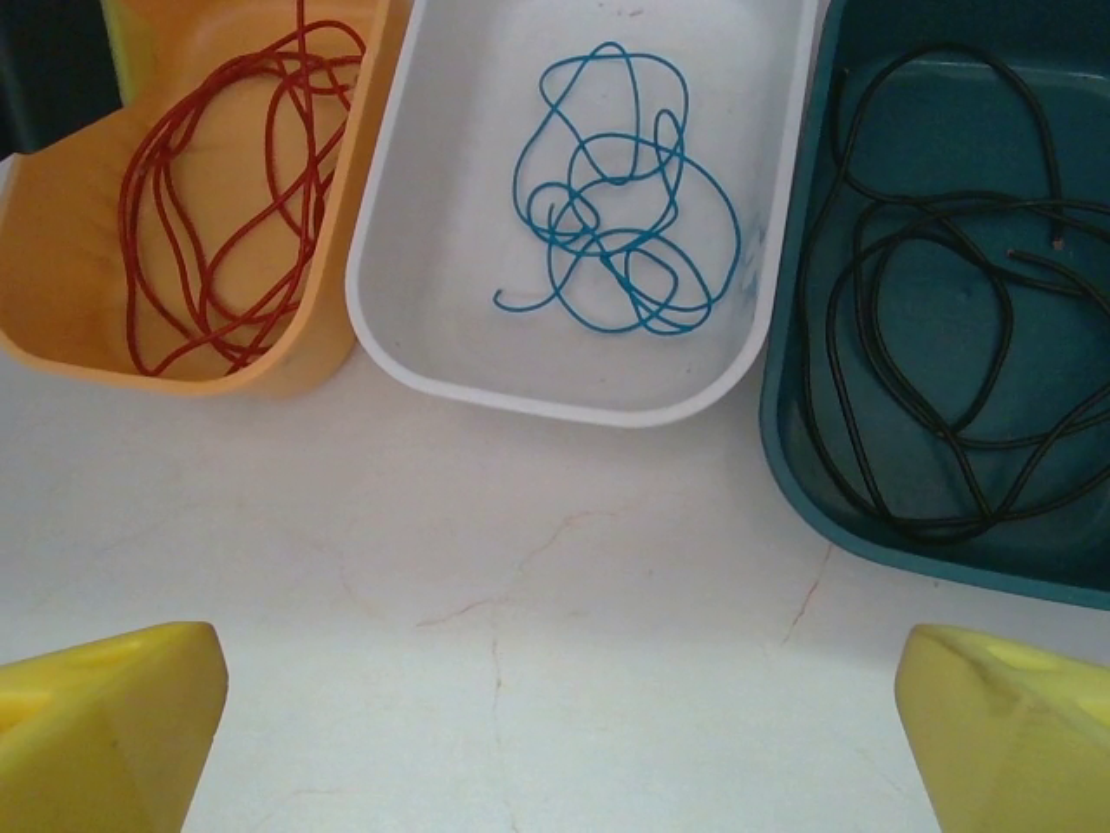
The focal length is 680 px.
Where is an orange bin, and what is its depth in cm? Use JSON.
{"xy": [63, 285], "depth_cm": 32.2}
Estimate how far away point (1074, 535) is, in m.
0.262
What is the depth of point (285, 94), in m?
0.361
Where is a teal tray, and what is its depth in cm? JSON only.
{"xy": [946, 129], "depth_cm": 30.1}
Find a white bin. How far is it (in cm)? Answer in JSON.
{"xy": [441, 242], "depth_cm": 32.7}
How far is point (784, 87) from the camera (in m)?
0.270
